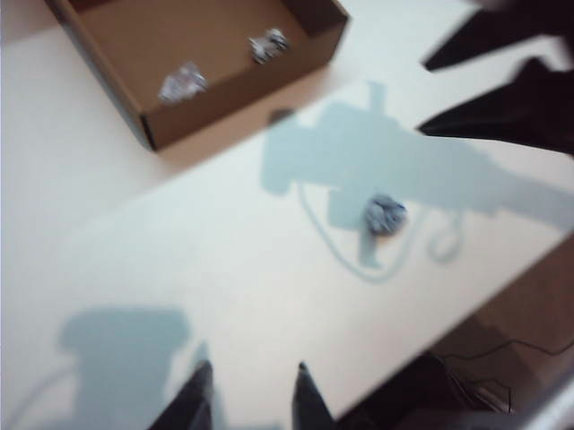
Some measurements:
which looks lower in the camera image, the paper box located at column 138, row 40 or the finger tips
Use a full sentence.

The finger tips are lower in the camera image.

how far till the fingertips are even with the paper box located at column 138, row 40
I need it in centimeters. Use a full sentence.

Looking down the gripper's axis, the fingertips are behind the paper box located at column 138, row 40 by 36.1 cm.

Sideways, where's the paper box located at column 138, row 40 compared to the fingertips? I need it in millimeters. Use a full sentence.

With respect to the gripper tips, the lateral displacement of the paper box located at column 138, row 40 is 145 mm left.

